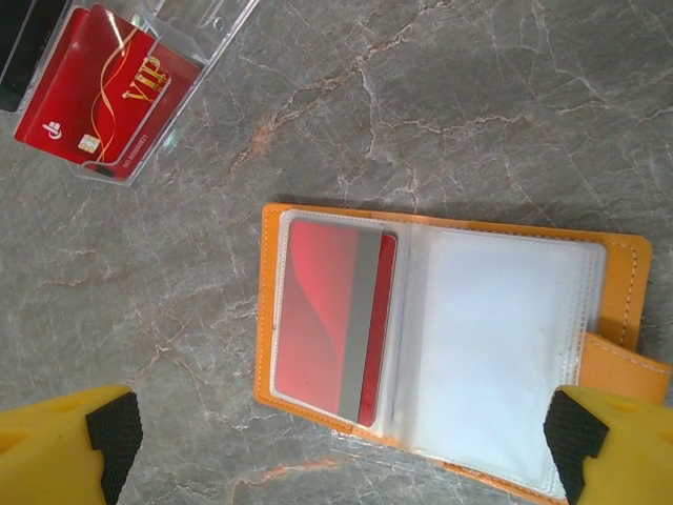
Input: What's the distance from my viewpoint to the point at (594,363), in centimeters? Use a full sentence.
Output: Along the camera's viewing axis, the point at (594,363) is 13.4 cm out.
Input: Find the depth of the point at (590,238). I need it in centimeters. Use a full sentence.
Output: Looking through the camera, the point at (590,238) is about 14.0 cm away.
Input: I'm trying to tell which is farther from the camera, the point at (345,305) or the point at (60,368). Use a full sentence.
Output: Of the point at (345,305) and the point at (60,368), the more distant from the viewpoint is the point at (60,368).
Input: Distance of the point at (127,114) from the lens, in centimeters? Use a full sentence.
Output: Measured from the camera, the point at (127,114) is 22.4 cm away.
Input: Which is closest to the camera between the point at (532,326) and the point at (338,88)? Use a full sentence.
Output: Between the point at (338,88) and the point at (532,326), the nearer to the camera turns out to be the point at (532,326).
